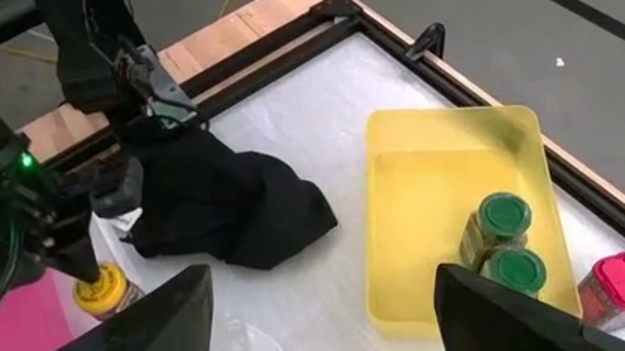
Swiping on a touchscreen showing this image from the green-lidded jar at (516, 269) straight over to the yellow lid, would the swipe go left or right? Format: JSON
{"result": "left"}
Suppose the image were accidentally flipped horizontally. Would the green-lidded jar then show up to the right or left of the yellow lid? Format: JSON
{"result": "left"}
